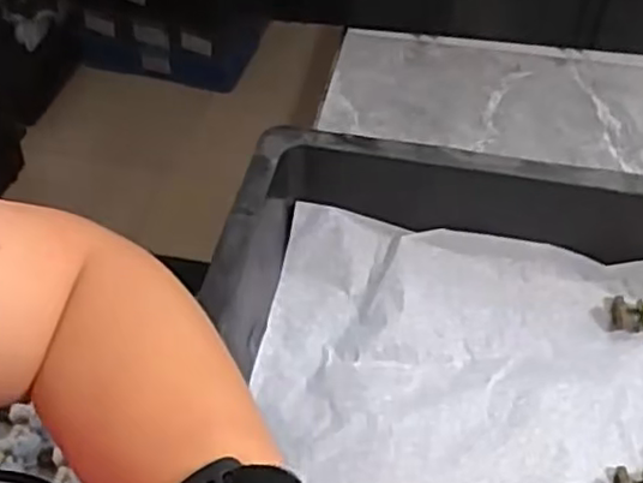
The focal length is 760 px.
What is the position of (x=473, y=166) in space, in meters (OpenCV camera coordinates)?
(0.087, -0.043, 0.437)

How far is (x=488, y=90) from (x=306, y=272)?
258 mm

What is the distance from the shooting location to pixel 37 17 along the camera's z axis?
2.59 metres

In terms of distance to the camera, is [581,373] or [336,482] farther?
[581,373]

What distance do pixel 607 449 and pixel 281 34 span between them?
1821mm

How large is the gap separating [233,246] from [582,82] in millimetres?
388

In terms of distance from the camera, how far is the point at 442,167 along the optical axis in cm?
44.0

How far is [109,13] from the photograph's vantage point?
2423 mm

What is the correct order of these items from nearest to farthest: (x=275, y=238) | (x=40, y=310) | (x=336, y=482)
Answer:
(x=40, y=310)
(x=336, y=482)
(x=275, y=238)

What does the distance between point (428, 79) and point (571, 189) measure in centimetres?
25.4

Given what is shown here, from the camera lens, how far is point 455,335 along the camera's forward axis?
0.46 m

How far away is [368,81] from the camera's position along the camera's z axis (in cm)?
66.2

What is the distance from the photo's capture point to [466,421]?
412 millimetres

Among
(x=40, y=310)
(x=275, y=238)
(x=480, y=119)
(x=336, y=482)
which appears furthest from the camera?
(x=480, y=119)

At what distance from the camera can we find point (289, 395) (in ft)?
1.43

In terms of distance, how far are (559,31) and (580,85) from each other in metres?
0.06

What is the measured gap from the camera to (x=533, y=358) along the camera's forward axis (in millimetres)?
446

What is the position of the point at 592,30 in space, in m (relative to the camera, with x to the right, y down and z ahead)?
(0.235, -0.183, 0.658)

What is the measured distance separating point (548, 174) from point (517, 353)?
0.11 meters

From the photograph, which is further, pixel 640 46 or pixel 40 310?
pixel 640 46

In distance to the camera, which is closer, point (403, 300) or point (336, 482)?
point (336, 482)

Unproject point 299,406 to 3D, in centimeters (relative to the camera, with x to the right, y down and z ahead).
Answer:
(-1.2, 9.3, 42.9)

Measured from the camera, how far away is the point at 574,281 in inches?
18.55
